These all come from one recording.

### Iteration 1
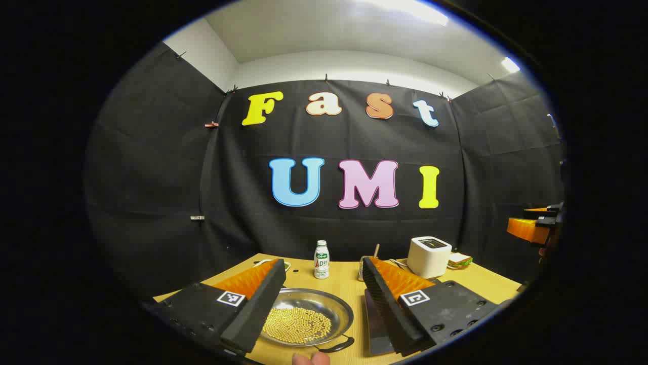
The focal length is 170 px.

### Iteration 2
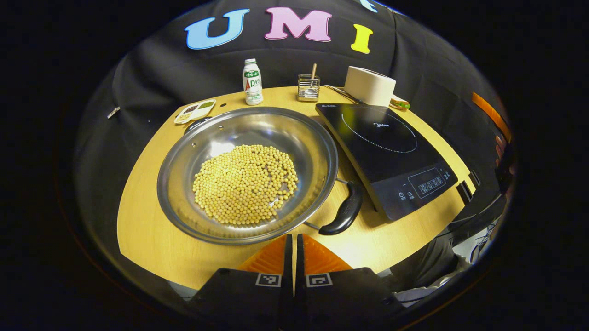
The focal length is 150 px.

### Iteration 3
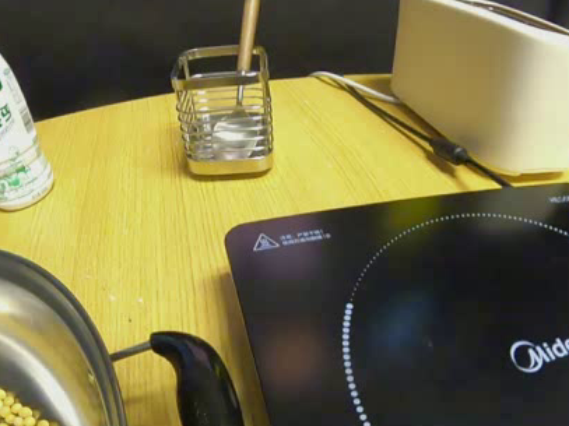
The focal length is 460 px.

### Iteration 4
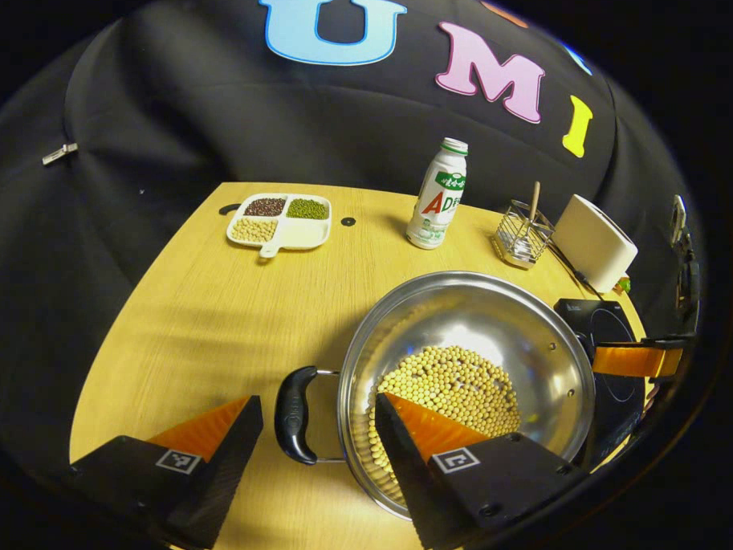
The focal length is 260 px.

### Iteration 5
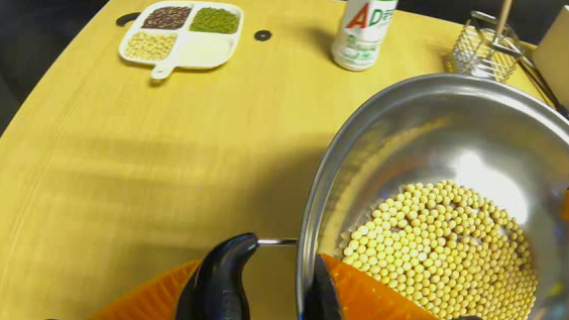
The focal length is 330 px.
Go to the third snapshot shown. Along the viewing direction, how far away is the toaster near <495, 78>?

Approximately 33.0 cm.

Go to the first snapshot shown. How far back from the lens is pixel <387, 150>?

Approximately 93.8 cm.

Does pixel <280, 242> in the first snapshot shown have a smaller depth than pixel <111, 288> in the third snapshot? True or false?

False.

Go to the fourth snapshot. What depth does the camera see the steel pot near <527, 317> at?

Approximately 24.8 cm.

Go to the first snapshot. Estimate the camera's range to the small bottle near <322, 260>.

Approximately 59.0 cm.

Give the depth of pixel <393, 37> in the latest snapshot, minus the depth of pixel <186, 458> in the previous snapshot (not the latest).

42.6 cm.

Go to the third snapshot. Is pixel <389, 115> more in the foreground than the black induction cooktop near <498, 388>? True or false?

False.

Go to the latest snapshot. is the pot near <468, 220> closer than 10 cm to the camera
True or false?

False.

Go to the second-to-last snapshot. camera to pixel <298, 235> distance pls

Approximately 35.6 cm.

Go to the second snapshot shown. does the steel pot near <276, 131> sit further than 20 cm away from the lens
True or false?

True.

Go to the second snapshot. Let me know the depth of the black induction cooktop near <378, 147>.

Approximately 24.4 cm.

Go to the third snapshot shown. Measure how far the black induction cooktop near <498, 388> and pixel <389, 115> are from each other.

Approximately 36.1 cm.

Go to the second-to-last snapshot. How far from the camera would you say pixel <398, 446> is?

Approximately 8.8 cm.

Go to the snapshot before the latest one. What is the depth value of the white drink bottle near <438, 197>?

Approximately 34.8 cm.

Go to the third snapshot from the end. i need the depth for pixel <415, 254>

Approximately 22.1 cm.

